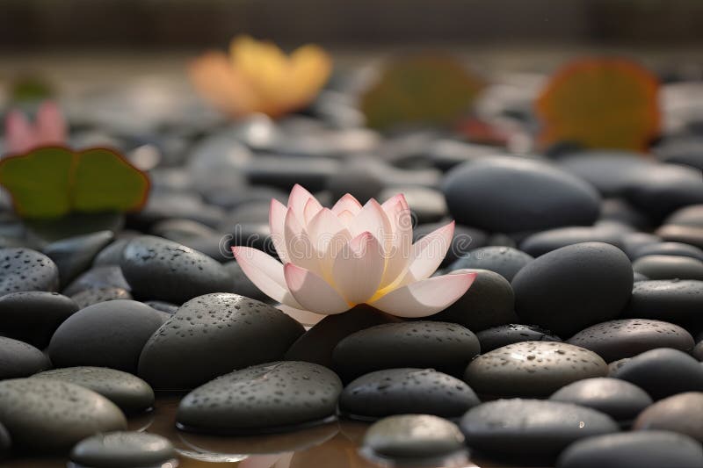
**Question:** which of the green lily pad near <420, 92> and the smooth round stone near <262, 399> does the camera see from farther away
Tell me briefly.
**Answer:** The green lily pad.

**Question:** Tell me how far into the scene the blurred yellow lotus flower near <260, 76> sits, measured from the camera. [cm] Tell me briefly.
**Answer:** Around 134.7 cm.

**Question:** How far does the wet stone with water droplets near <215, 341> lie from the point of view of this shot in cm? Tell me briefly.
**Answer:** Roughly 69.6 cm from the viewpoint.

**Question:** Please tell me the depth of the pink and white lotus flower near <351, 259> as seen from the camera. [cm] Tell me briefly.
**Answer:** Depth: 69.3 cm.

**Question:** The wet stone with water droplets near <215, 341> to the spot at pixel <99, 365>, how far in cm? Tell me briefly.
**Answer:** My estimate is 5.8 cm.

**Question:** Which is farther from the spot the photo was taken from, the spot at pixel <667, 385> or the spot at pixel <192, 271>? Tell me briefly.
**Answer:** The spot at pixel <192, 271> lies farther out.

**Question:** 40 cm — is the spot at pixel <92, 274> closer than that to the camera? Yes or no?
**Answer:** No

**Question:** How far is the spot at pixel <99, 365> from where the picture was taken in cm? Tell me briefly.
**Answer:** Around 70.3 cm.

